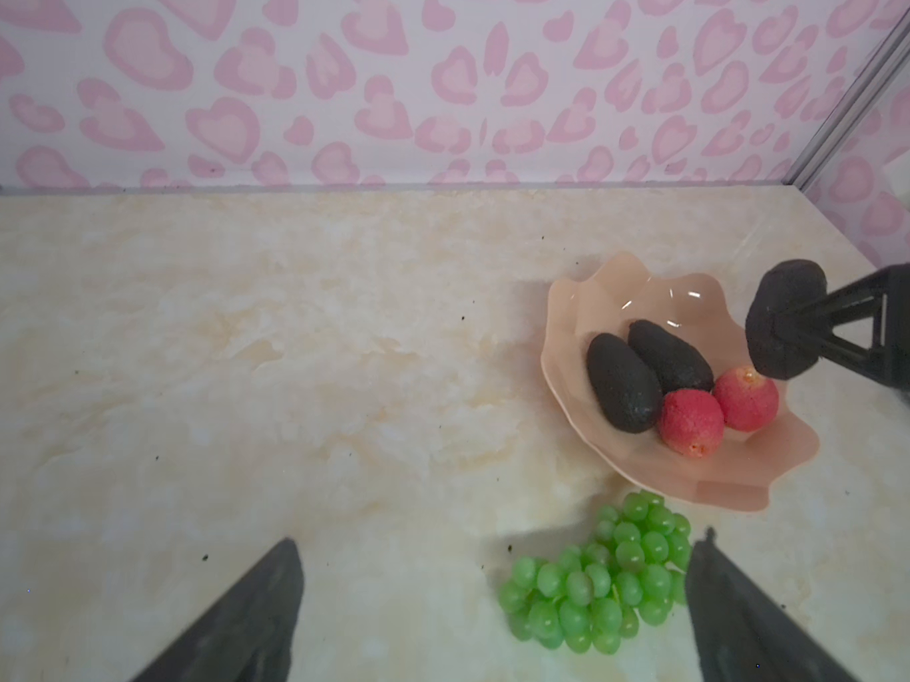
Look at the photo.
Tell me the sideways offset of the grapes located at <601, 575> relative to the end effector. Give it in inches. Digits only. Use signs: + is left. -2.9
Estimate how much forward motion is left before the fingertips come level with the grapes located at <601, 575>. Give it in inches. Digits only. 5.0
wrist camera vertical offset from the gripper's centerline to the grapes located at <601, 575>
Give it in inches. Digits only. Use signs: + is up. -7.5
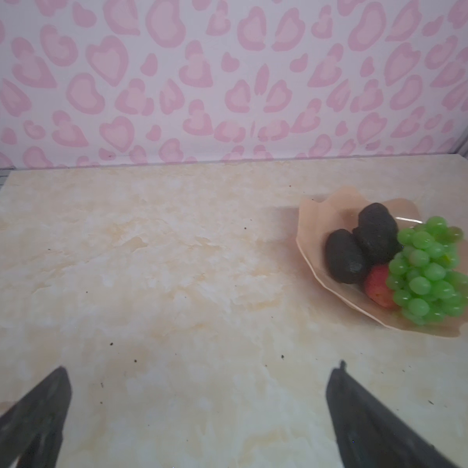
Tell me the sideways offset of the plain red fruit relative to the end effector. Give it in inches. Digits only. Count left as positive. -9.7
Estimate how much forward motion is left before the fingertips come level with the plain red fruit. Give it in inches. Digits only. 8.6
